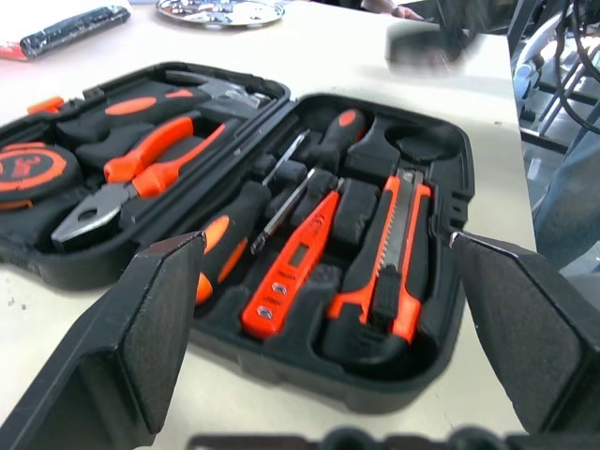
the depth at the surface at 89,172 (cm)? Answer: 23.3
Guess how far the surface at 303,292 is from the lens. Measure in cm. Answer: 16.7
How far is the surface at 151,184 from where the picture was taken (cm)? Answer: 20.8
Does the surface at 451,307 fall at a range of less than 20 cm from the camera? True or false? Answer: True
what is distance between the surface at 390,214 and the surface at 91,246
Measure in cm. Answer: 16.1
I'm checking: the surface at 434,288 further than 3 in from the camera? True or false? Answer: True
